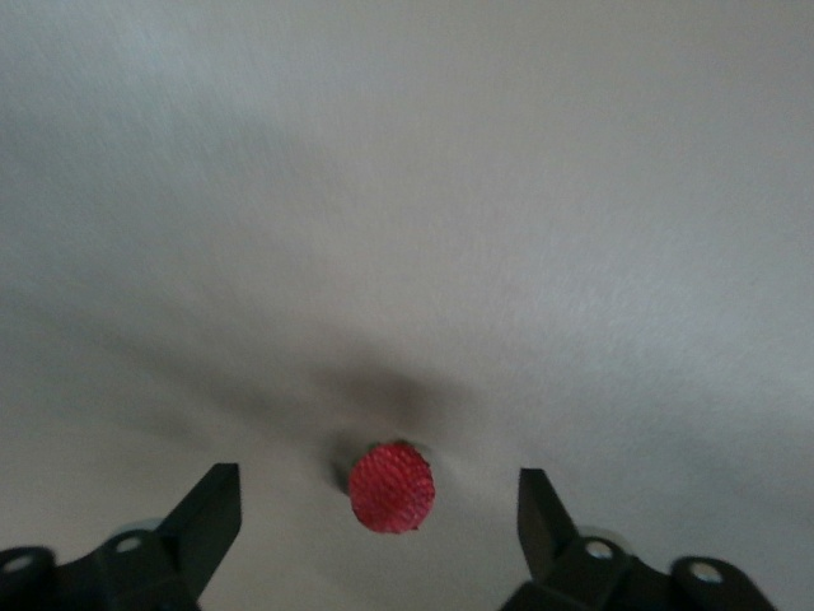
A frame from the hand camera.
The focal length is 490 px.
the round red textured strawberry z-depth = 0.16 meters
